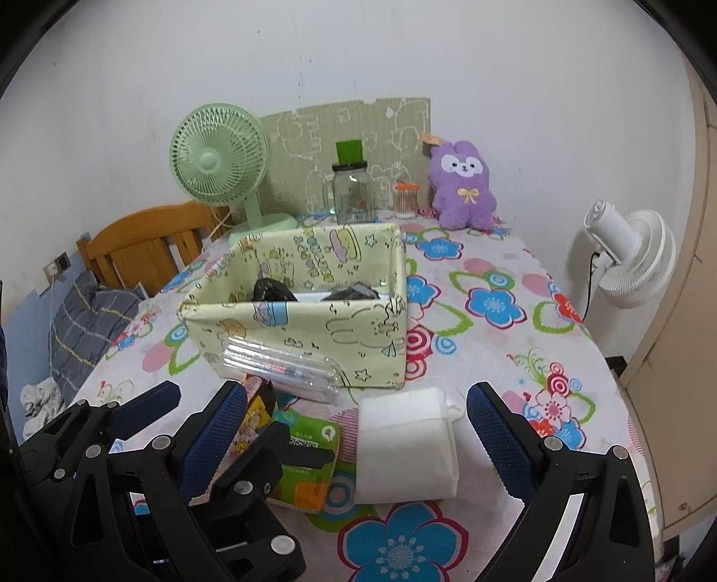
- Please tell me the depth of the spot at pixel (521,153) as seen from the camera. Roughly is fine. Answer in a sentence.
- Measured from the camera, the spot at pixel (521,153) is 521 mm away.
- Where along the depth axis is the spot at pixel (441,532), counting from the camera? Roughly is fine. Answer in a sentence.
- The spot at pixel (441,532) sits 134 mm from the camera.
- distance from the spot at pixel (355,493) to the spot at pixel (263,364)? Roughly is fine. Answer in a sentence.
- The estimated distance from the spot at pixel (263,364) to the spot at pixel (355,493) is 127 mm.
